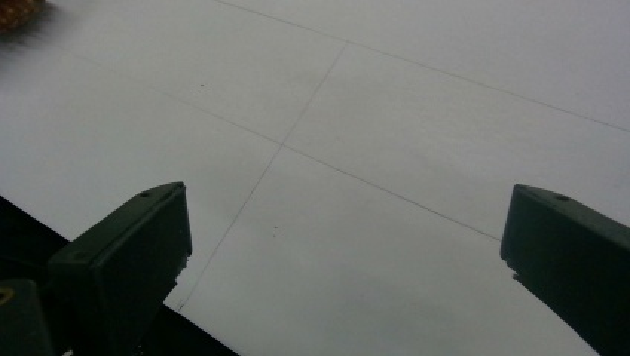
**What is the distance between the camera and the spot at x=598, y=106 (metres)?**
Around 0.193 m.

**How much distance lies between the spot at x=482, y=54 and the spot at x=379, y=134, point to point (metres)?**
Best guess: 0.093 m.

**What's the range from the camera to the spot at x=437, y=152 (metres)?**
Close to 0.190 m.

